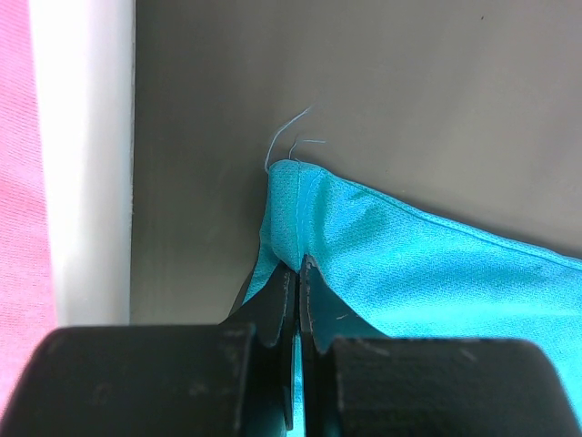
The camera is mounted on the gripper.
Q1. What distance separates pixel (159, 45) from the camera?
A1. 0.116 metres

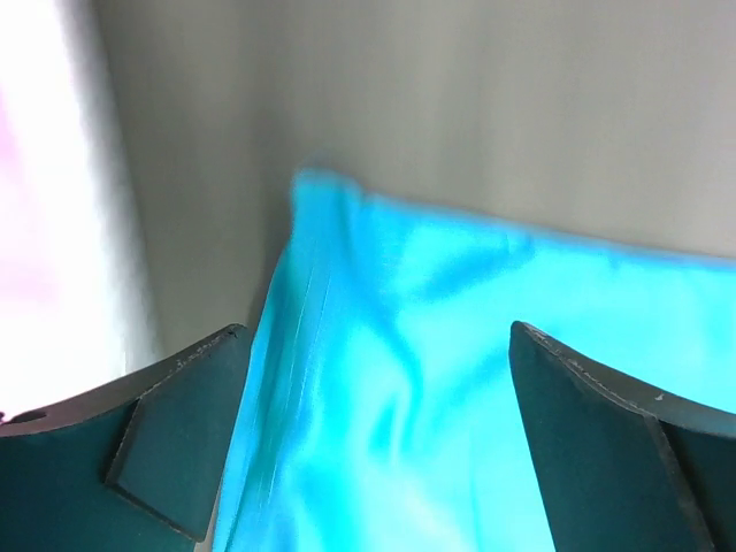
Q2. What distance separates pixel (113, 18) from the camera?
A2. 0.183 metres

